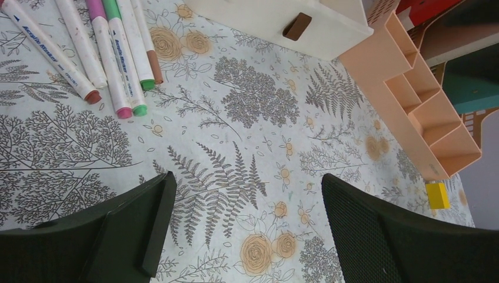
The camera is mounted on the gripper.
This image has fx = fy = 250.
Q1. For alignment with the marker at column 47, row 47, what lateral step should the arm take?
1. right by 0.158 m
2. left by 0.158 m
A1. 2. left by 0.158 m

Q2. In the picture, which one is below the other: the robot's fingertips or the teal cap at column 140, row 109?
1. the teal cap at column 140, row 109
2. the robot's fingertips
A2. 2. the robot's fingertips

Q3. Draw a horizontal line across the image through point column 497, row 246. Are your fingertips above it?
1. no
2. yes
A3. 2. yes

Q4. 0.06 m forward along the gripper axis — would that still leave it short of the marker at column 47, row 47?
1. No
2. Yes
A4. 2. Yes

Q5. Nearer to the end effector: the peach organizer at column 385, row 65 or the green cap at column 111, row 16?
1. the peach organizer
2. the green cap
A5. 2. the green cap

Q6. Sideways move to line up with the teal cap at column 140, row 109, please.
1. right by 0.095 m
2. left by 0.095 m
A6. 2. left by 0.095 m

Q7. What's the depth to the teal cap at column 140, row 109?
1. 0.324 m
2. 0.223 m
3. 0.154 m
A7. 2. 0.223 m

